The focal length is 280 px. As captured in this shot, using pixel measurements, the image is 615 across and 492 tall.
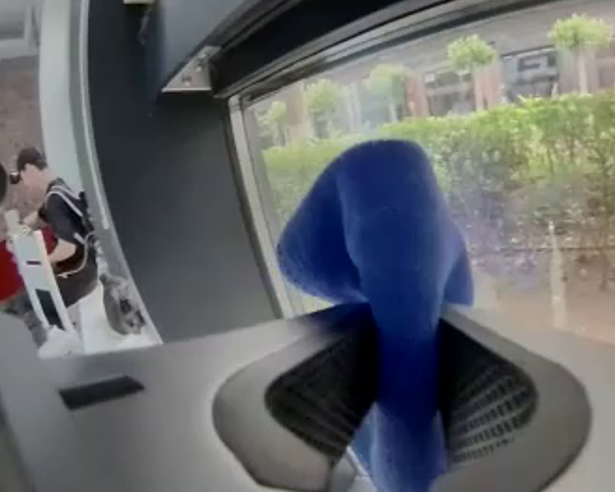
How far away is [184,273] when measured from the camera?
0.268 metres

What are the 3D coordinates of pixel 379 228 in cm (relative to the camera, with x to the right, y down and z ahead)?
(2.4, -0.6, 9.7)

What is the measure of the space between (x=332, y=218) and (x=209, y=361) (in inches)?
2.49

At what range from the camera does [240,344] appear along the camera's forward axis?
0.289 ft

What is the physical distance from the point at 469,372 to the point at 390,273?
4.0 cm

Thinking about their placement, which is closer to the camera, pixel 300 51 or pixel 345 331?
pixel 345 331

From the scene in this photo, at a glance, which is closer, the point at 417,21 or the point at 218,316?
the point at 417,21

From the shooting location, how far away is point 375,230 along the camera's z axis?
0.098m

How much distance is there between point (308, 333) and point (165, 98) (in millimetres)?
224

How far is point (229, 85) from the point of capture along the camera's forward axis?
0.698ft

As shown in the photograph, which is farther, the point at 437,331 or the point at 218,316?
the point at 218,316

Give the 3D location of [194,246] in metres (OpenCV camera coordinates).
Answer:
(-0.101, 0.003, 0.267)

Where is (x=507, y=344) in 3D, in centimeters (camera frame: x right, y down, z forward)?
(5.1, 3.1, 6.6)

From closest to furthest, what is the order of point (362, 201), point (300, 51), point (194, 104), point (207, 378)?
point (207, 378) → point (362, 201) → point (300, 51) → point (194, 104)

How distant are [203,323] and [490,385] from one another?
264 mm

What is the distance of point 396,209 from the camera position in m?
0.095

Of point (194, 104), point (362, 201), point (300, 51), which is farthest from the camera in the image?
point (194, 104)

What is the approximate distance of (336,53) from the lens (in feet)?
0.486

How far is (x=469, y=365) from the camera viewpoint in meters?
0.077

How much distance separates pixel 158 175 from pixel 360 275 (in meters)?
0.204

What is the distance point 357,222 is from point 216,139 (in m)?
0.199

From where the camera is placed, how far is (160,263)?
0.254 m

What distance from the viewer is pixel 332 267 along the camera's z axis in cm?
11.8
